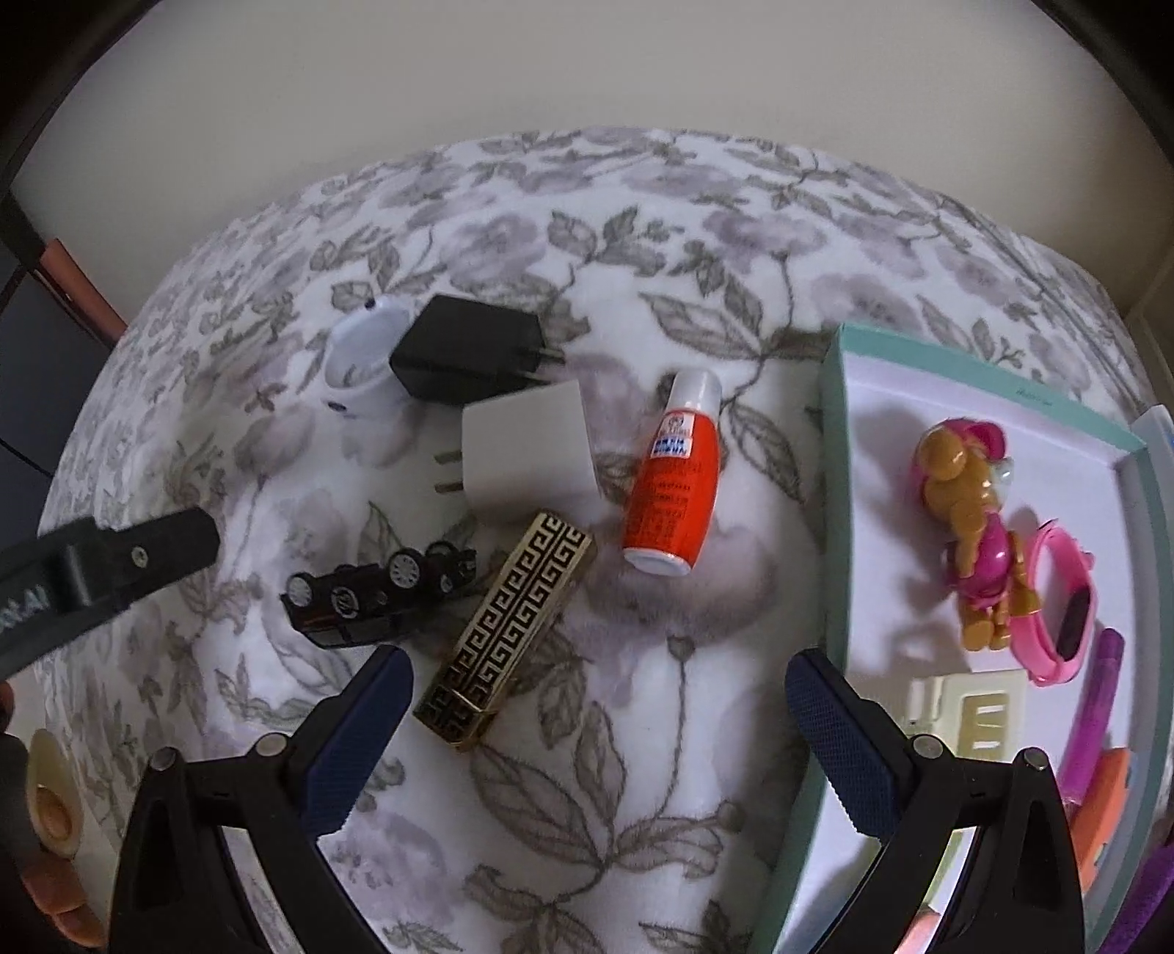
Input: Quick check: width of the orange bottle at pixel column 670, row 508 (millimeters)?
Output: 25mm
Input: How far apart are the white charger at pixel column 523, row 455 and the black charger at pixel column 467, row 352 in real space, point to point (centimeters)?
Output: 5.4cm
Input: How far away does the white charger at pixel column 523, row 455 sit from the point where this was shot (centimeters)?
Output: 13.9cm
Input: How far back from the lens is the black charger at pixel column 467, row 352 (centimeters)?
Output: 15.8cm
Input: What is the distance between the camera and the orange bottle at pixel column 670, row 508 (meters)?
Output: 0.133m
